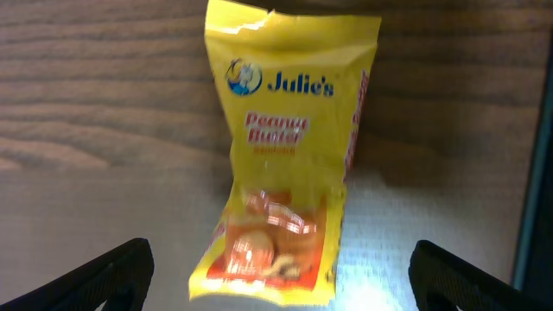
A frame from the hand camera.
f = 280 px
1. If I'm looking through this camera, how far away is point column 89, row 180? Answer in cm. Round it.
About 15 cm
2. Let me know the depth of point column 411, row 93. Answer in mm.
About 114 mm
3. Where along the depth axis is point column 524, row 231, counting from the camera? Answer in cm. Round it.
About 11 cm
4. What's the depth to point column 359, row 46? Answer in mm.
About 102 mm
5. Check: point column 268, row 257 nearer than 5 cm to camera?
No
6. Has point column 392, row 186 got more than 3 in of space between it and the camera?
Yes
